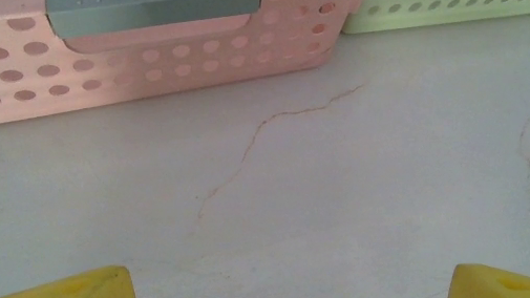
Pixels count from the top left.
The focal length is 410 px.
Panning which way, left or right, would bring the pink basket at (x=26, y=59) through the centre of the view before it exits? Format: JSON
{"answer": "left"}

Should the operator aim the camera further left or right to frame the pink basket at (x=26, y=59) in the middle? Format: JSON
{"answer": "left"}

